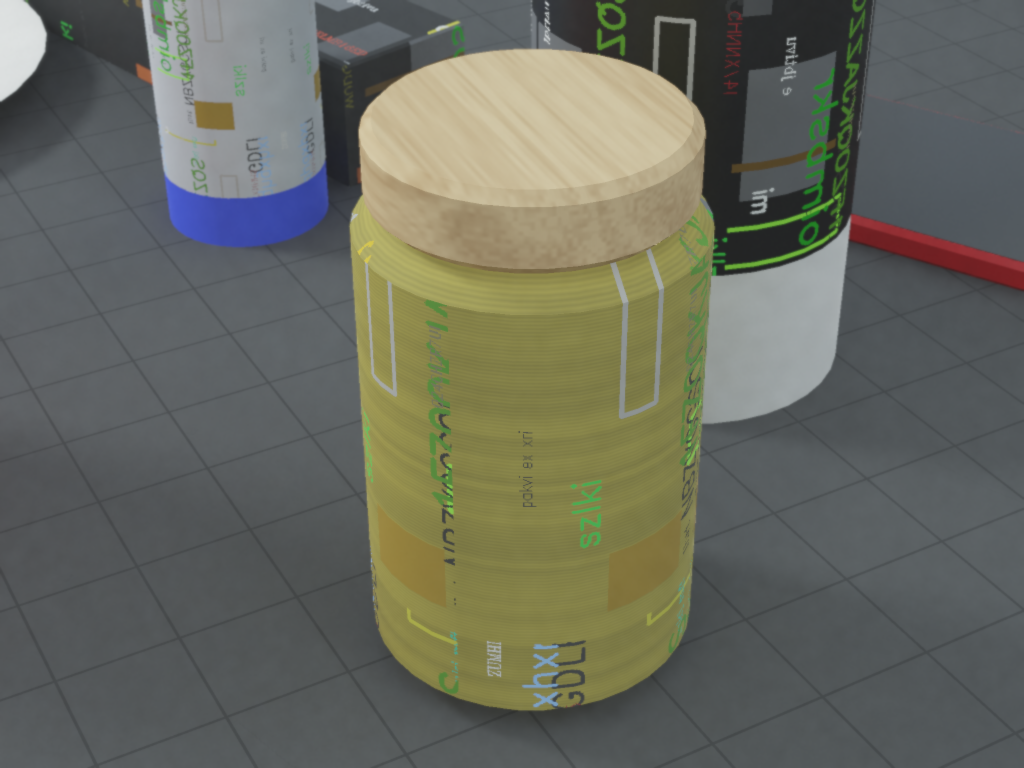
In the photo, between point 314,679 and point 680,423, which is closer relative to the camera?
point 680,423

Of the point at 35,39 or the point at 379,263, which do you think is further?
the point at 35,39

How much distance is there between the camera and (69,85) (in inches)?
22.70

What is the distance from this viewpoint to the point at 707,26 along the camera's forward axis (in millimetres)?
363

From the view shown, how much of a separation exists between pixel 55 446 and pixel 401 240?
6.07 inches

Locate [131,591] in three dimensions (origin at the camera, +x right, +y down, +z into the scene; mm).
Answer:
(-79, 43, 369)

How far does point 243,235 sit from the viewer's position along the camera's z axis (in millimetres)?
487

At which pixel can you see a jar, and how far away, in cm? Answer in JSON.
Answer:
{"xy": [532, 371], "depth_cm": 29.0}

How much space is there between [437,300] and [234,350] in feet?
0.552

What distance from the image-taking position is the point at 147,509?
39.2 centimetres

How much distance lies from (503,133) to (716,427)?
5.63 inches

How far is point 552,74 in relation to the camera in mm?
312

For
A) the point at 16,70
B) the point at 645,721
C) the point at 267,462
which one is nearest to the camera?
the point at 645,721

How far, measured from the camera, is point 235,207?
48.2 centimetres

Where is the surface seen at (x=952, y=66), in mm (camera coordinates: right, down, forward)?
(144, -104, 585)

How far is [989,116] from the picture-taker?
1.817 feet

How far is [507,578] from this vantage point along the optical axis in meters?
0.314

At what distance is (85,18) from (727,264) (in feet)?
0.943
